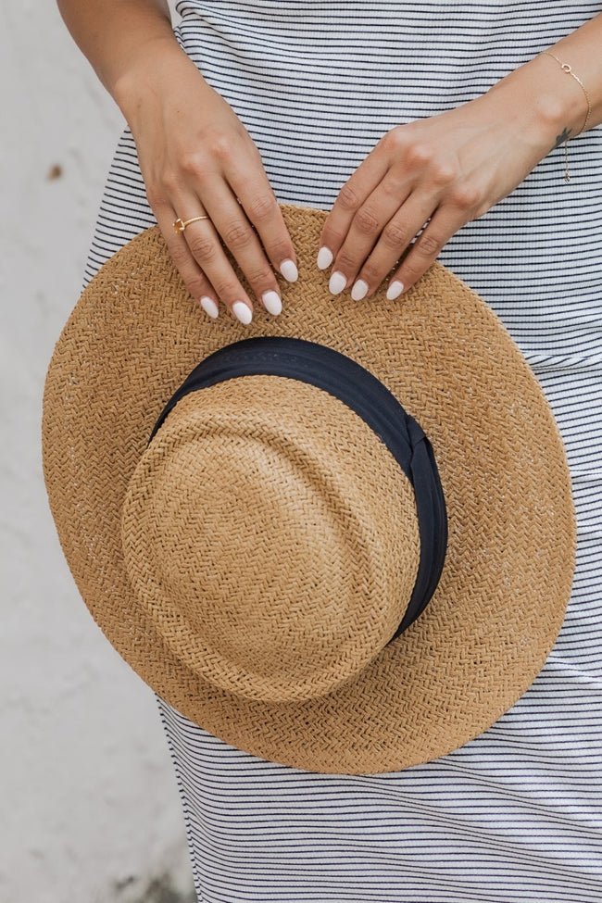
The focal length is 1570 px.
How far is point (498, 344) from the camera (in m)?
0.963
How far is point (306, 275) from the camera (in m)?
0.989
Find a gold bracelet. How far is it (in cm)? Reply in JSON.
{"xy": [589, 106], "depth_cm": 99.4}
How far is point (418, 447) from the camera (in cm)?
97.2
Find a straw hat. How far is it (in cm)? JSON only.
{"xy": [310, 505], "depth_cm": 92.3}
